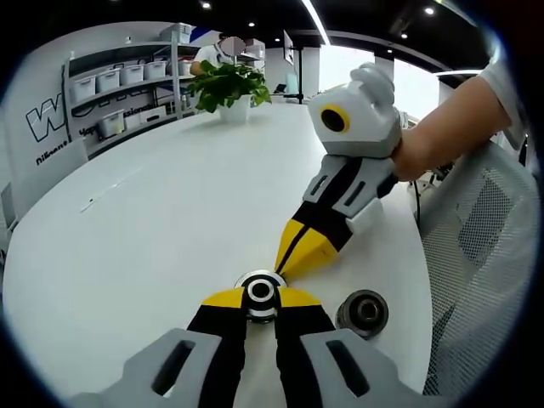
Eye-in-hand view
Q: Answer this for the image: the point at (184,76) closer to the camera than the point at (256,109)? (yes/no)
A: No.
Q: Can the camera see the wheel right now? (yes/no)
A: Yes.
